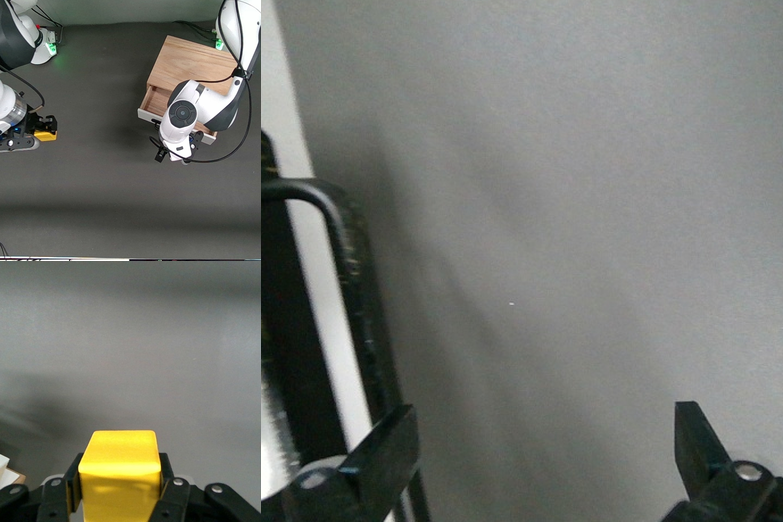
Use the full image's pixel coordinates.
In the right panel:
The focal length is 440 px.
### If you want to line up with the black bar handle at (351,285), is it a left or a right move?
Left.

